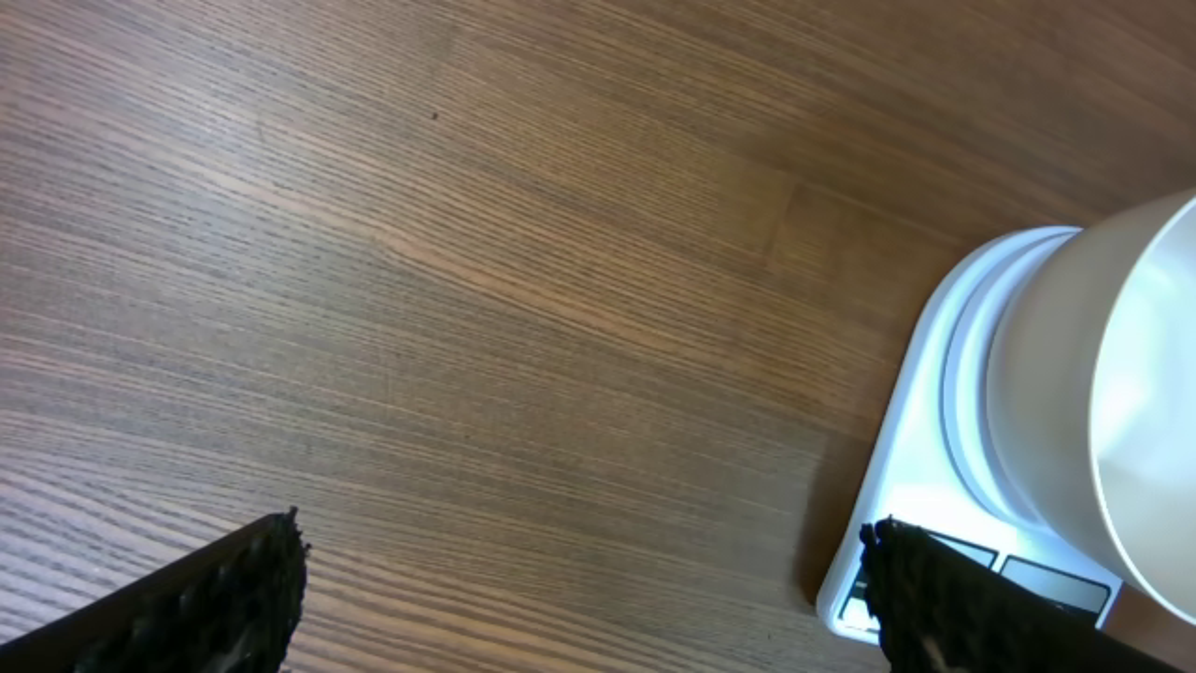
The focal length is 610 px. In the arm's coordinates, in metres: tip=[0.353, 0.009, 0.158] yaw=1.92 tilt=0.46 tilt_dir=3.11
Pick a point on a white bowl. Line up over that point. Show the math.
White bowl: pixel (1094, 346)
Where the gripper would land: (525, 404)
Offset right in the image ≈ 0.177 m
Offset up in the image ≈ 0.030 m
Image right, in the arm's axes = (cos(yaw), sin(yaw)) = (cos(1.92), sin(1.92)) = (-0.342, 0.940)
Image up, in the arm's axes = (-sin(yaw), cos(yaw)) = (-0.940, -0.342)
Move = offset right × image right + offset up × image up = 0.177 × (-0.342, 0.940) + 0.030 × (-0.940, -0.342) = (-0.089, 0.156) m
Goal = tip + move = (0.353, 0.009) + (-0.089, 0.156) = (0.264, 0.165) m
Length of the move = √((-0.089)² + 0.156²) = 0.180 m
Lined up to begin with (within 0.02 m)? 0.180 ≥ 0.02, so no
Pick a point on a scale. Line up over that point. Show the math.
Scale: pixel (940, 486)
Where the gripper would land: (525, 404)
Offset right in the image ≈ 0.188 m
Offset up in the image ≈ -0.038 m
Image right, in the arm's axes = (cos(yaw), sin(yaw)) = (cos(1.92), sin(1.92)) = (-0.342, 0.940)
Image up, in the arm's axes = (-sin(yaw), cos(yaw)) = (-0.940, -0.342)
Move = offset right × image right + offset up × image up = 0.188 × (-0.342, 0.940) + (-0.038) × (-0.940, -0.342) = (-0.029, 0.190) m
Goal = tip + move = (0.353, 0.009) + (-0.029, 0.190) = (0.324, 0.199) m
Length of the move = √((-0.029)² + 0.190²) = 0.192 m
Lined up to begin with (within 0.02 m)? 0.192 ≥ 0.02, so no
